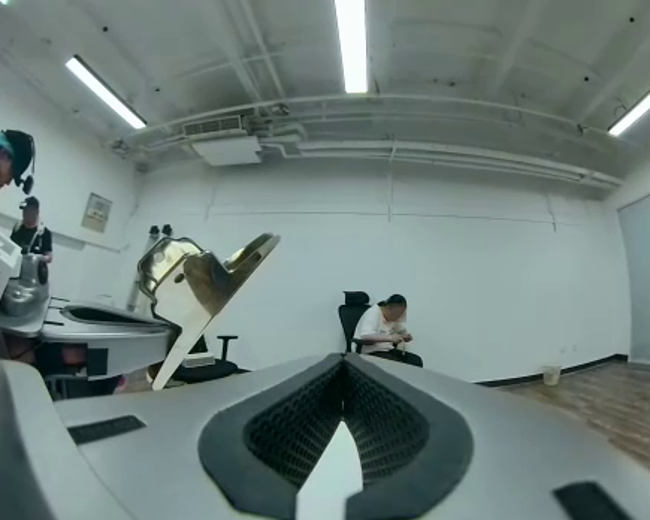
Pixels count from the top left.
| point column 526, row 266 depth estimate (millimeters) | 2297 |
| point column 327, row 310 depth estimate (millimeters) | 2597 |
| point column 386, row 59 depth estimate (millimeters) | 1940 |
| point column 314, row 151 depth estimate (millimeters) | 2465 |
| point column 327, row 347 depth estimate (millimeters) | 2532 |
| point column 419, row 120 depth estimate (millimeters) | 2373 |
